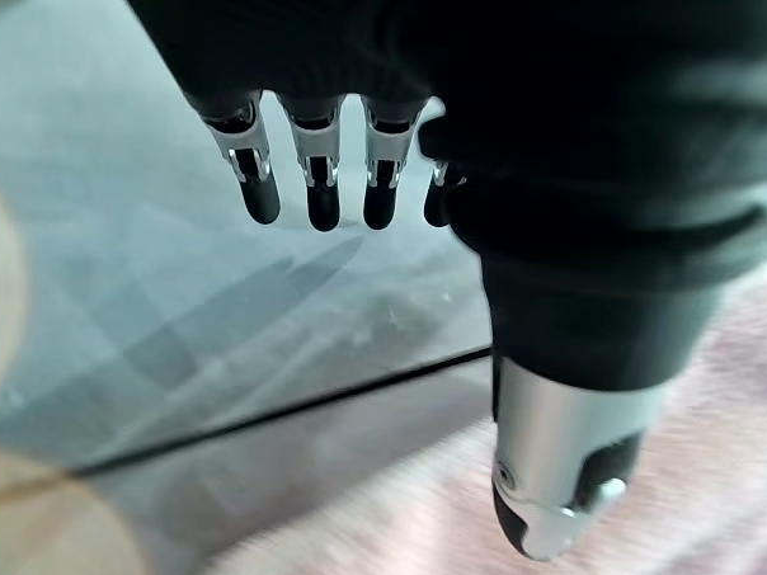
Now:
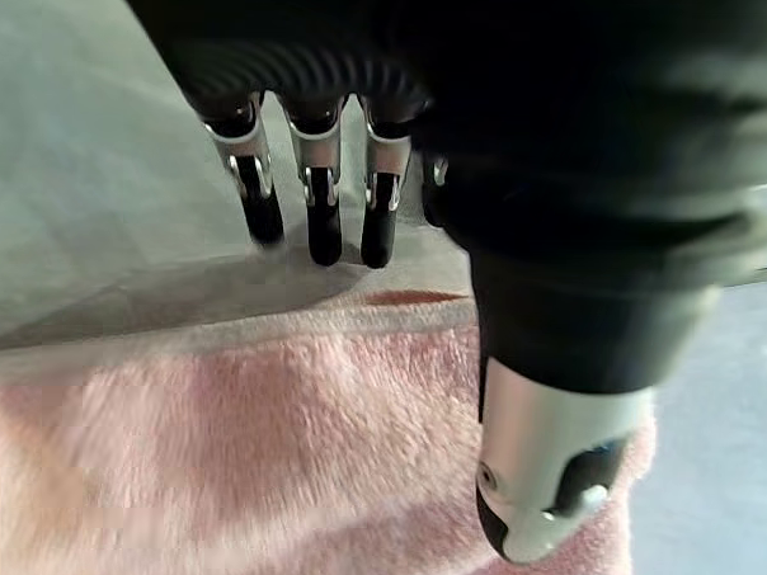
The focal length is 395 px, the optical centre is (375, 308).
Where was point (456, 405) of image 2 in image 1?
hidden
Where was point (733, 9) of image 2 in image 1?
on the gripper
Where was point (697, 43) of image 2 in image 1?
on the gripper
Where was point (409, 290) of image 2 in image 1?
hidden
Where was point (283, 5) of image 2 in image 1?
on the gripper
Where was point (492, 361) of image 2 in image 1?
on the gripper
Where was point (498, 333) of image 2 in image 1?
on the gripper
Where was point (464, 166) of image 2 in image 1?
on the gripper
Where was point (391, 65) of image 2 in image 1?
on the gripper
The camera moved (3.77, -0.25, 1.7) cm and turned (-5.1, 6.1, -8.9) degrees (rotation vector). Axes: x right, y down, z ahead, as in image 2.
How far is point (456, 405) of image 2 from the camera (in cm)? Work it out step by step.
Match in image 1: hidden, so can't triangulate
Depth ≈ 12.5 cm
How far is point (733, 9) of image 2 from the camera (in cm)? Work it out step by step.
Match in image 1: it moves with the camera, so can't triangulate
Depth ≈ 3.6 cm
